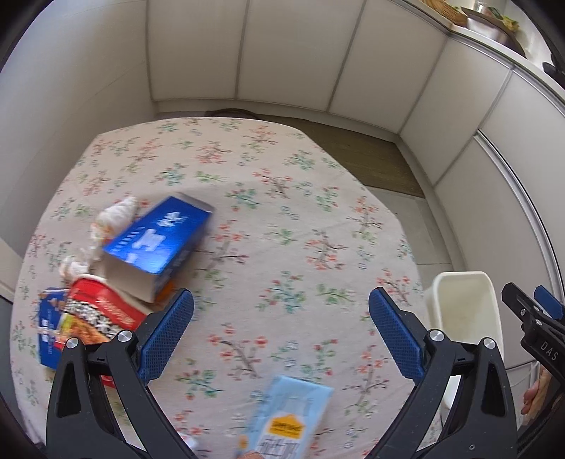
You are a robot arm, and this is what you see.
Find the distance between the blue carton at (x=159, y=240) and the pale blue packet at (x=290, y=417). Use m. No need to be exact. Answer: Approximately 0.18m.
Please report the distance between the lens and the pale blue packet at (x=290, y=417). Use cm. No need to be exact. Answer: Somewhere near 13cm.
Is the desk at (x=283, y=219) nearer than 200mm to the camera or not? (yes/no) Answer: No
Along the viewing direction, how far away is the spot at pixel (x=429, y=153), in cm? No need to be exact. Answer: Its depth is about 71cm.
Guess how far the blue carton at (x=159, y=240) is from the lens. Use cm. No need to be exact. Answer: Roughly 16cm from the viewpoint.
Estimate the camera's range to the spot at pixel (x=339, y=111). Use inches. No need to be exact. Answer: It's 33in away.
